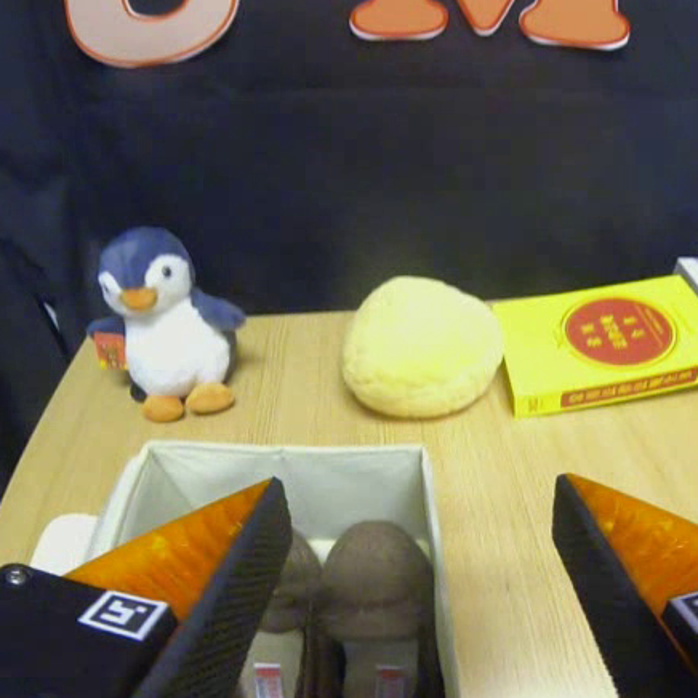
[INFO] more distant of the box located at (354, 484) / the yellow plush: yellow plush
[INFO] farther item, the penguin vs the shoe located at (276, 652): penguin
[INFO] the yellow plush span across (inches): 6.1
